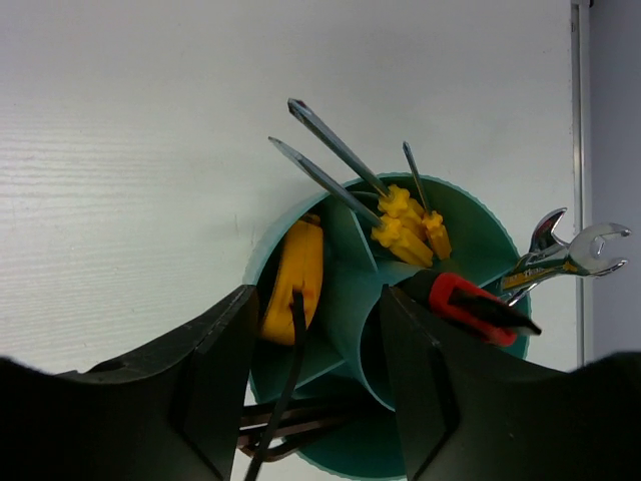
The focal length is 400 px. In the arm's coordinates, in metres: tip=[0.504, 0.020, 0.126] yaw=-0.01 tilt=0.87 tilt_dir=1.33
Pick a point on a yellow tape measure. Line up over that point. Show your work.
Yellow tape measure: at (297, 269)
Going straight down, the gripper lands at: (301, 284)
Error right in the picture ≈ 0.000 m
Error up in the picture ≈ 0.006 m
Picture right, in the arm's axes = (cos(yaw), sin(yaw)) = (cos(-0.01), sin(-0.01)) = (1.000, -0.010)
Picture up, in the arm's axes = (-sin(yaw), cos(yaw)) = (0.010, 1.000)
Move = error right · picture right + error up · picture up = 0.000 · (1.000, -0.010) + 0.006 · (0.010, 1.000) = (0.000, 0.006) m
Goal = tip + move = (0.504, 0.020) + (0.000, 0.006) = (0.504, 0.026) m
Length of the move = √(0.000² + 0.006²) = 0.006 m
Lined up before the move (within 0.02 m)? 0.006 < 0.02, so yes
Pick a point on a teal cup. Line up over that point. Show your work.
Teal cup: at (470, 212)
Going straight down, the gripper lands at: (301, 284)
Error right in the picture ≈ 0.088 m
Error up in the picture ≈ 0.032 m
Picture right, in the arm's axes = (cos(yaw), sin(yaw)) = (cos(-0.01), sin(-0.01)) = (1.000, -0.010)
Picture up, in the arm's axes = (-sin(yaw), cos(yaw)) = (0.010, 1.000)
Move = error right · picture right + error up · picture up = 0.088 · (1.000, -0.010) + 0.032 · (0.010, 1.000) = (0.088, 0.031) m
Goal = tip + move = (0.504, 0.020) + (0.088, 0.031) = (0.592, 0.051) m
Length of the move = √(0.088² + 0.031²) = 0.093 m
Lined up before the move (within 0.02 m)? 0.093 ≥ 0.02, so no
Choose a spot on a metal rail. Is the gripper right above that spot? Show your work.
Metal rail: at (576, 100)
Going straight down, the gripper lands at: (301, 284)
Error right in the picture ≈ 0.272 m
Error up in the picture ≈ 0.137 m
Picture right, in the arm's axes = (cos(yaw), sin(yaw)) = (cos(-0.01), sin(-0.01)) = (1.000, -0.010)
Picture up, in the arm's axes = (-sin(yaw), cos(yaw)) = (0.010, 1.000)
Move = error right · picture right + error up · picture up = 0.272 · (1.000, -0.010) + 0.137 · (0.010, 1.000) = (0.273, 0.134) m
Goal = tip + move = (0.504, 0.020) + (0.273, 0.134) = (0.777, 0.154) m
Length of the move = √(0.273² + 0.134²) = 0.304 m
Lined up (within 0.02 m)? 0.304 ≥ 0.02, so no
